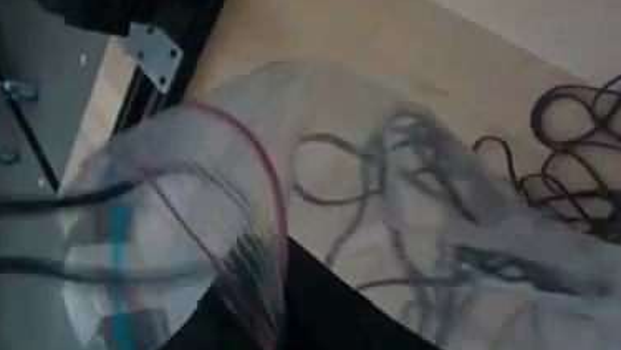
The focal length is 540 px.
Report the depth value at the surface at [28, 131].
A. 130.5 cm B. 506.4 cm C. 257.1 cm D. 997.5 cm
C. 257.1 cm
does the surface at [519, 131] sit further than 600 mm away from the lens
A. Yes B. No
B. No
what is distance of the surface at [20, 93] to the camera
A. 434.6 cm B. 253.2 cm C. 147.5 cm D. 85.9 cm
B. 253.2 cm
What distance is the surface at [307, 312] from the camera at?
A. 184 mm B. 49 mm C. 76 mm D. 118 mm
C. 76 mm
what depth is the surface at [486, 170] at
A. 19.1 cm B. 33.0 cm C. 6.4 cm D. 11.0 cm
B. 33.0 cm
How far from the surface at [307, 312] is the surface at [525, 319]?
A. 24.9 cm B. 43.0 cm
A. 24.9 cm
